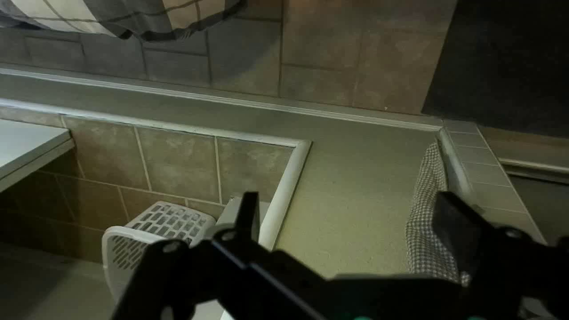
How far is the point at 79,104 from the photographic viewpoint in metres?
1.203

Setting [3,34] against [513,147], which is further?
[3,34]

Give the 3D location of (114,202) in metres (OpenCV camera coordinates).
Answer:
(-0.724, 0.172, 1.378)

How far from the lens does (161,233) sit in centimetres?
111.2

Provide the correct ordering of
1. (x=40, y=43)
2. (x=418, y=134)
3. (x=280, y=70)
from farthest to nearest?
(x=40, y=43) → (x=280, y=70) → (x=418, y=134)

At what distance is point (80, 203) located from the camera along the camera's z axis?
56.44 inches

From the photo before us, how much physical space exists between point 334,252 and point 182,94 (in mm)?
928

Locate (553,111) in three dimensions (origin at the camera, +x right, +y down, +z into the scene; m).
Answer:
(0.935, -0.175, 1.141)

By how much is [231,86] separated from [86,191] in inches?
29.73

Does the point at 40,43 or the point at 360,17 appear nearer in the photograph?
the point at 360,17

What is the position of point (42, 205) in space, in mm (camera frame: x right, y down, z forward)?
(-1116, 199, 1496)

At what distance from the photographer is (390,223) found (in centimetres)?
77.3

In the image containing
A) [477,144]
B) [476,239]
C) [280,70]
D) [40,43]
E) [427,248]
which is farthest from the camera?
[40,43]

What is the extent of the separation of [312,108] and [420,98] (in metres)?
0.396

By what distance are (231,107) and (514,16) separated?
977 millimetres

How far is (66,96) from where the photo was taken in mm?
1254

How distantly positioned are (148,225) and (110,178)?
1.035ft

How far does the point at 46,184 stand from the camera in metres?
1.406

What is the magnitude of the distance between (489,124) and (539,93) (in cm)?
17.6

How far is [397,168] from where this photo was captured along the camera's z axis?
38.25 inches

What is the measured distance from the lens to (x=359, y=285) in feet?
0.299

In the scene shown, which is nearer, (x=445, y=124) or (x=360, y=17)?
(x=360, y=17)

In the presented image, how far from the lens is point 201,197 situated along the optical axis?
126.0 centimetres
